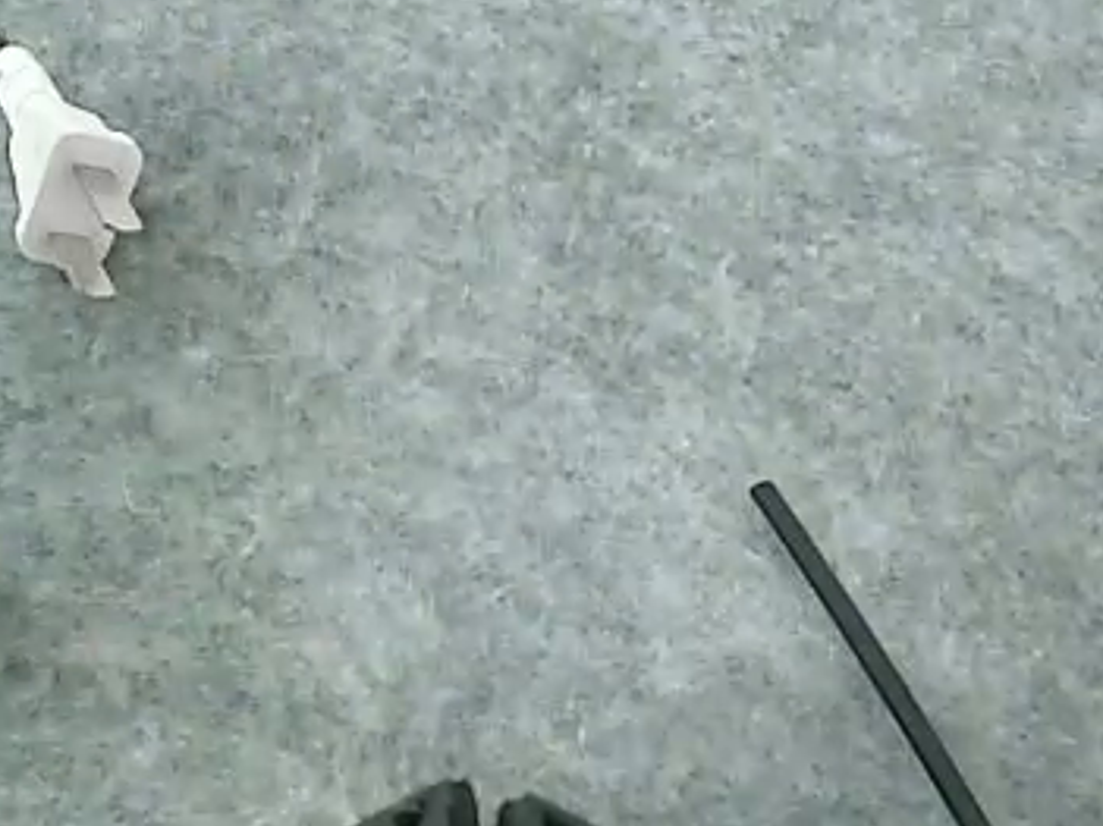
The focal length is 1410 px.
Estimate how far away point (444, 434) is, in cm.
23.3
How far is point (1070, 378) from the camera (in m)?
0.257
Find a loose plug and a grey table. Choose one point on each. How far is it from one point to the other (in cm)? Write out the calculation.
Loose plug: at (70, 177), depth ≈ 22.1 cm
Grey table: at (815, 208), depth ≈ 26.3 cm
Difference in the image plane ≈ 12.3 cm
Depth difference = 26.3 − 22.1 = 4.2 cm
Straight-line distance = √(difference in the image plane² + depth difference²) = √(12.3² + 4.2²) = 13.0 cm
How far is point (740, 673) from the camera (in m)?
0.225
